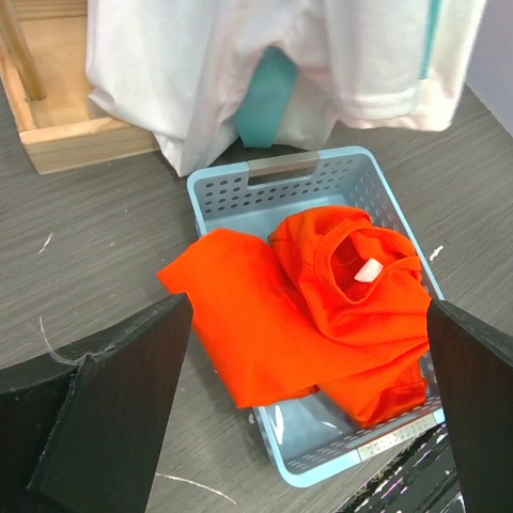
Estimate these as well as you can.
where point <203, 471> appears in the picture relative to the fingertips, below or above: below
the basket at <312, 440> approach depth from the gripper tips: 4 cm
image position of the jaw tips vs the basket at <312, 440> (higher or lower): higher
